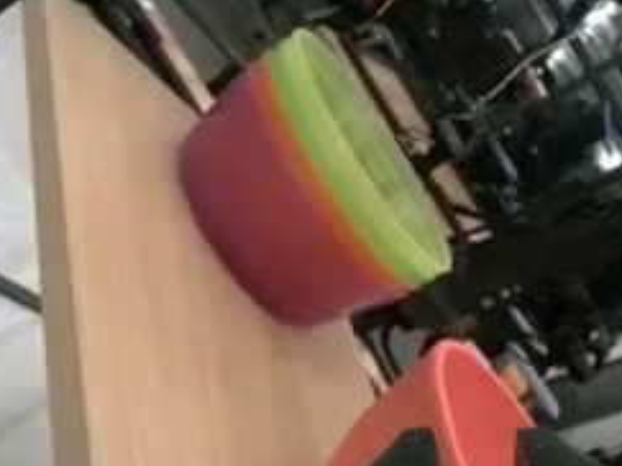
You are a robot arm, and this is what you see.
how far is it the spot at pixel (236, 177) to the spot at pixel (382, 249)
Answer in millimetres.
Around 62 mm.

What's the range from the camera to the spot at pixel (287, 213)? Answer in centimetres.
Roughly 31 cm from the viewpoint.

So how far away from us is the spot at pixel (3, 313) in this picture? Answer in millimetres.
Somewhere near 443 mm.

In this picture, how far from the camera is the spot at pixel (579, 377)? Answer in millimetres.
Around 1956 mm.

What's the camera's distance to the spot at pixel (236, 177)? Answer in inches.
13 in or so.

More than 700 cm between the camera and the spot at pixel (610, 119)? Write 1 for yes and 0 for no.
0

